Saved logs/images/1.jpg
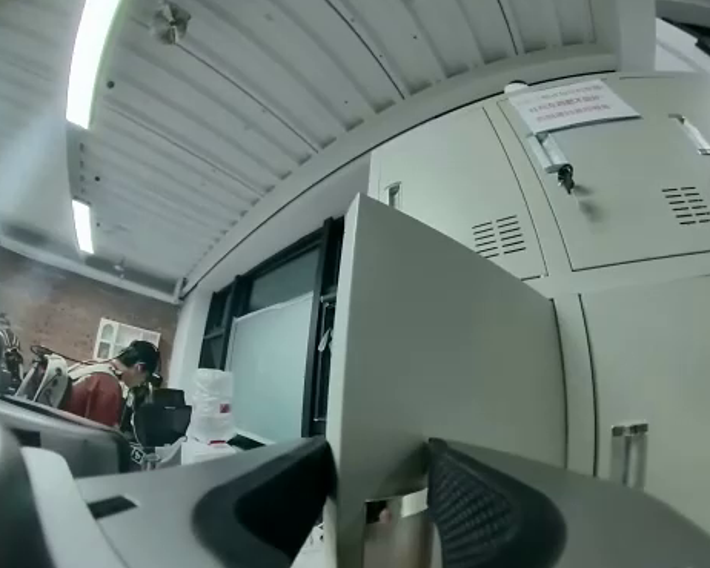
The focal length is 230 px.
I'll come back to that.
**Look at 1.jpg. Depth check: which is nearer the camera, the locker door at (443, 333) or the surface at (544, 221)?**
The locker door at (443, 333) is closest.

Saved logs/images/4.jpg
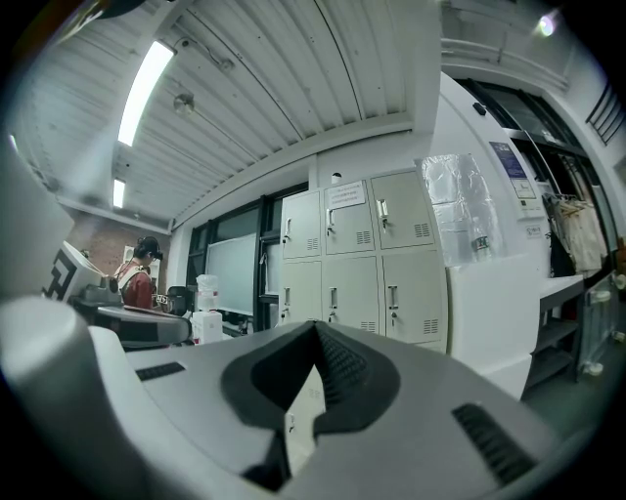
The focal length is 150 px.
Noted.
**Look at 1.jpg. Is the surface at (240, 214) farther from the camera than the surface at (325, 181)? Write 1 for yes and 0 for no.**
1

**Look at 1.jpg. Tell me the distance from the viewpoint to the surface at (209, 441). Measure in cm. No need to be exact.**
111 cm or so.

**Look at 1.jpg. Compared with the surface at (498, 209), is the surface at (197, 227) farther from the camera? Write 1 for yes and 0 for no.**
1

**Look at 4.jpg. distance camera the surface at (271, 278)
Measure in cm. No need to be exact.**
Somewhere near 192 cm.

